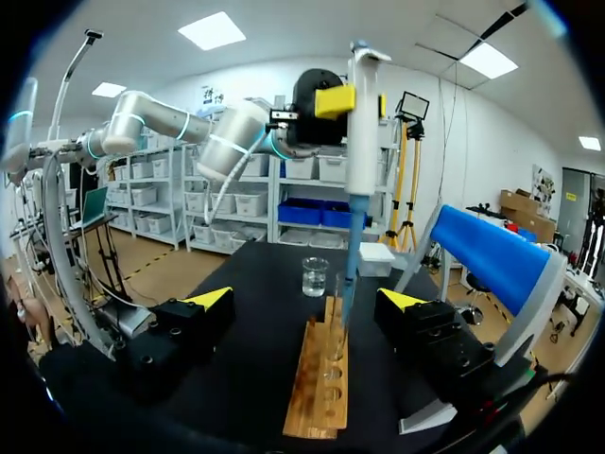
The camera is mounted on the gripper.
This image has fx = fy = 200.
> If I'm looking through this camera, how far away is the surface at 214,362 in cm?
Depth: 24.7 cm.
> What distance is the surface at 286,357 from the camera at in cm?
28.5 cm.
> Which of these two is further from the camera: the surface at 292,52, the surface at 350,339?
The surface at 292,52 is the farther one.
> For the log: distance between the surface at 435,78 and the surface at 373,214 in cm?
They're about 217.7 cm apart.
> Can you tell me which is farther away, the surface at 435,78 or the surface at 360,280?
Probably the surface at 435,78.
